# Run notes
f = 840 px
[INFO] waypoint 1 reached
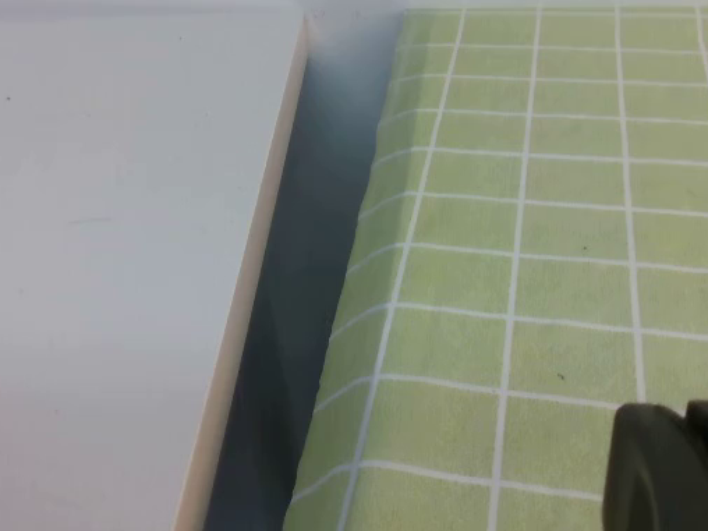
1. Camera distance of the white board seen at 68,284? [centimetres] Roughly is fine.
39cm.
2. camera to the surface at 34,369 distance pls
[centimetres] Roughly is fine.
35cm.
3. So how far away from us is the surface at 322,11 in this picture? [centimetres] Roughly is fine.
56cm.
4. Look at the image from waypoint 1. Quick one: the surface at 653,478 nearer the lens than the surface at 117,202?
Yes.
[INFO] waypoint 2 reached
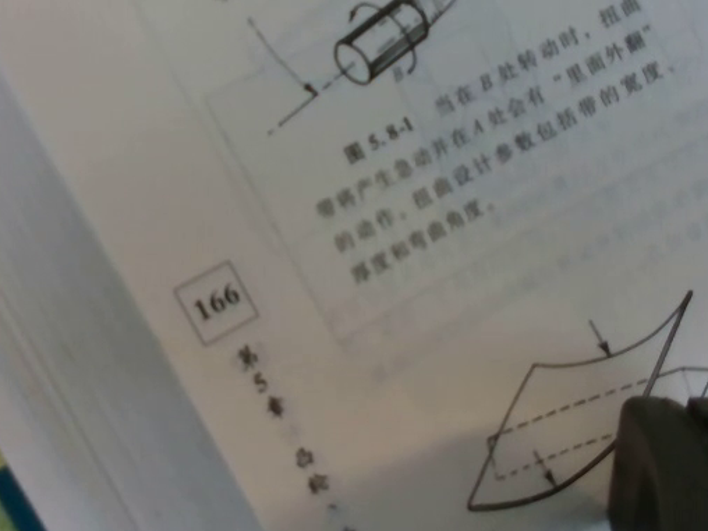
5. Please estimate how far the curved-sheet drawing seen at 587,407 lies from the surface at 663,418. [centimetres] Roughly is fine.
2cm.
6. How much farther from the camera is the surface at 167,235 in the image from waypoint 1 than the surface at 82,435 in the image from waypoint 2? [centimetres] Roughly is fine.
30cm.
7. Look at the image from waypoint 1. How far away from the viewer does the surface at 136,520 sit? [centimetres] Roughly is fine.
29cm.
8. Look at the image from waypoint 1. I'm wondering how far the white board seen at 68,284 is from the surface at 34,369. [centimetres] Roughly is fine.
5cm.
